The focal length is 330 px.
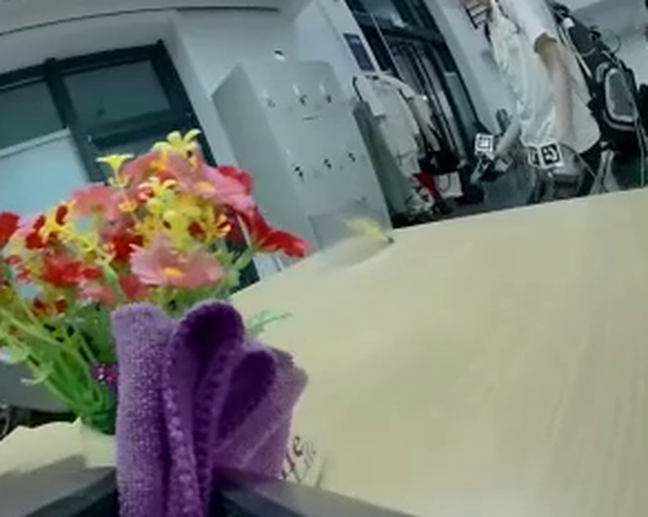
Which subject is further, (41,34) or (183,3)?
(183,3)

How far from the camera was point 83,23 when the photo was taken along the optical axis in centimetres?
175.4

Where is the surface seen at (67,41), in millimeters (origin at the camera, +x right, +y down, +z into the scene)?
(-1640, -1699, 1764)

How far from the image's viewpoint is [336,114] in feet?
8.656

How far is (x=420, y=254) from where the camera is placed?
0.622 m

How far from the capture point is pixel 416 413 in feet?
0.765

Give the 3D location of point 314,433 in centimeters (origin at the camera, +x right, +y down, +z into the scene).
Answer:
(0.0, 12.7, 23.6)

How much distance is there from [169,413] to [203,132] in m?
2.881

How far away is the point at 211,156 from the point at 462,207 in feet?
9.235

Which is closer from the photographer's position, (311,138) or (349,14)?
(311,138)

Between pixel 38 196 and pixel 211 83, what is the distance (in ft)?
5.167

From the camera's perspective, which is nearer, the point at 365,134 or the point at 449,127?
the point at 365,134

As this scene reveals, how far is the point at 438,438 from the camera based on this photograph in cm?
20.4

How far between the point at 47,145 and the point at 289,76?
71.84 inches

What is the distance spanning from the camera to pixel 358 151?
275.0cm

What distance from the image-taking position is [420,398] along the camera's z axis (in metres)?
0.249

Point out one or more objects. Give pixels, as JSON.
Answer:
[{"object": "cloth", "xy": [185, 429]}]

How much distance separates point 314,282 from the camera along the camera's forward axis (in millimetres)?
657
